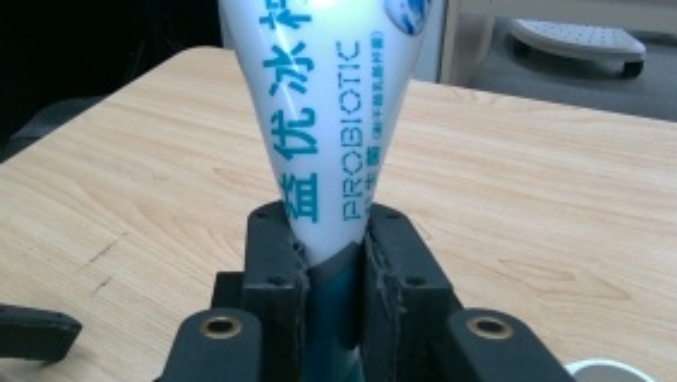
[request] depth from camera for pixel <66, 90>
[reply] 56.8 in
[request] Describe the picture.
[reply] A black gripper holds a white tube with teal Chinese and English lettering above a light wood-grain table.
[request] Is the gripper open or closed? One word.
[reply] Closed
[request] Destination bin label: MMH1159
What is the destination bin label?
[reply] The destination bin label is MMH1159.
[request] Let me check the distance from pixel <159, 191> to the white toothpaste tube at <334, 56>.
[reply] 11.2 in
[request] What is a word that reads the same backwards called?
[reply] It is called a palindrome.
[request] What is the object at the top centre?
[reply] It is a white tube with teal writing, which looks like a toothpaste tube.
